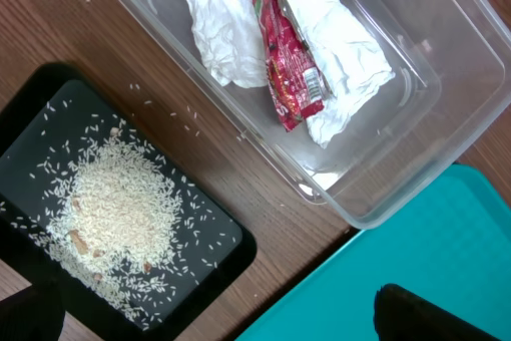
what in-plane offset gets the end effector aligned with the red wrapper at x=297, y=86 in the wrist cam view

2.9 inches to the right / 0.6 inches up.

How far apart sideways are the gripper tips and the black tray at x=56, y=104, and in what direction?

6.6 inches to the left.

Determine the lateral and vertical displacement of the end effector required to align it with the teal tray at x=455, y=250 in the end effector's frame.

10.9 inches to the right / 6.7 inches down.

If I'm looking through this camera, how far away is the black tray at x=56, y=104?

13.0 inches.

